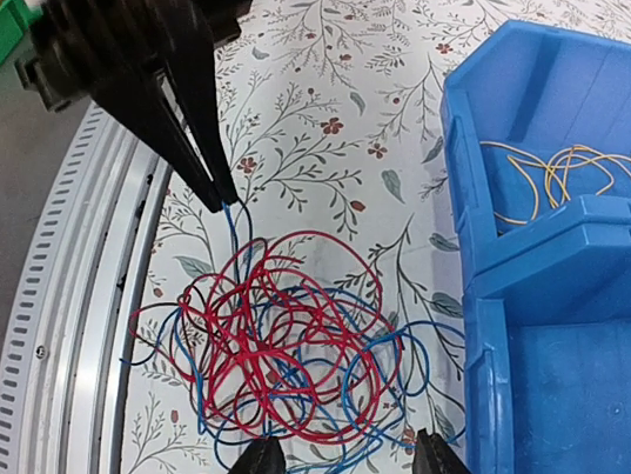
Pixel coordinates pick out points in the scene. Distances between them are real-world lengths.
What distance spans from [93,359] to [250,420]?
0.125m

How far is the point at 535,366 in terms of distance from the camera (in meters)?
0.215

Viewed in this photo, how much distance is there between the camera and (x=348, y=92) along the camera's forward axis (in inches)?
13.61

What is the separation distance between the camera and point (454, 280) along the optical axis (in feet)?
0.828

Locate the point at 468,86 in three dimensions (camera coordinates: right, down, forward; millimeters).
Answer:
(106, -106, 253)

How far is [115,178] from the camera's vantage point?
0.325 meters

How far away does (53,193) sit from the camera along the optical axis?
326mm

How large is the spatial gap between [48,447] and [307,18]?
483 mm

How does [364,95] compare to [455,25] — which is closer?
[364,95]

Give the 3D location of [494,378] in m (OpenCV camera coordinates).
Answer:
(0.084, 0.067, 0.169)

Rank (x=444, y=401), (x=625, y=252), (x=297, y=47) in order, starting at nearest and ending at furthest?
(x=625, y=252) < (x=444, y=401) < (x=297, y=47)

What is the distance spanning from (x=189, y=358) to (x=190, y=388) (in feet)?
0.066

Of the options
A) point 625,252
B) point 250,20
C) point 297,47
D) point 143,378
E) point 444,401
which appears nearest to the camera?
point 625,252

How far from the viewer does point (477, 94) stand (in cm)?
25.8

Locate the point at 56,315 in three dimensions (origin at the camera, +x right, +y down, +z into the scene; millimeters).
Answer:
(-203, 60, 265)

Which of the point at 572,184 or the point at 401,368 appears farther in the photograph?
the point at 572,184

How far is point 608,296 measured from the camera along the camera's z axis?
183 mm

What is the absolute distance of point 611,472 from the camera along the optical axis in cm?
17.3

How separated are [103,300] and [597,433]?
0.355 metres

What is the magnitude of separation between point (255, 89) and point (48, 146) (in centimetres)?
23.5

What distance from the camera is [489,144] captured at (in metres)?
0.293

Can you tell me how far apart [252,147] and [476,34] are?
28.1cm

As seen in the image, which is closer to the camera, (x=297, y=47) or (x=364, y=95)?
(x=364, y=95)
